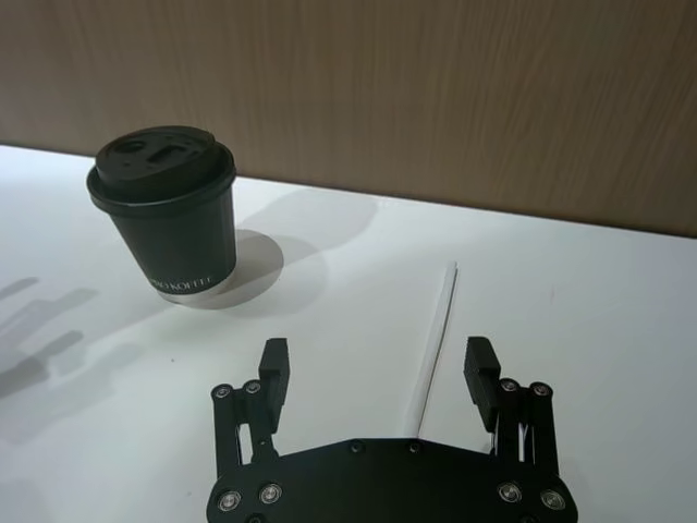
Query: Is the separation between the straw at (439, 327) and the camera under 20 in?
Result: yes
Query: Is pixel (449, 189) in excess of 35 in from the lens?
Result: no
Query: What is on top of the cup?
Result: A black lid
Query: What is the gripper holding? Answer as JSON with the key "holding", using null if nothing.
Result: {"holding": null}
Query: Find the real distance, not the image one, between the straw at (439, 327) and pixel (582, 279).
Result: 5.4 in
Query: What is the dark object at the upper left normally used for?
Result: It is used for drinking hot drinks such as coffee.
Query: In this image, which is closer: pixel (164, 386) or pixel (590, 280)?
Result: pixel (164, 386)
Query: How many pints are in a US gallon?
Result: 8 pints
